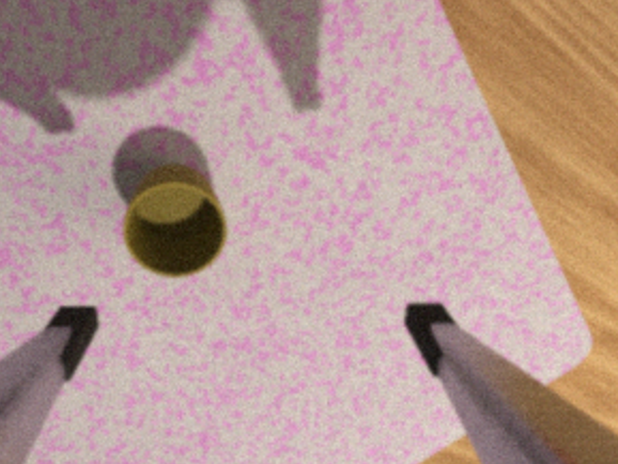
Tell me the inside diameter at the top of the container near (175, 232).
0.034 m

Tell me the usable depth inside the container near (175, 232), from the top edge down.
0.027 m

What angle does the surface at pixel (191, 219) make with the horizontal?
1°

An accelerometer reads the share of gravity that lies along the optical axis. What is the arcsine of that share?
62°

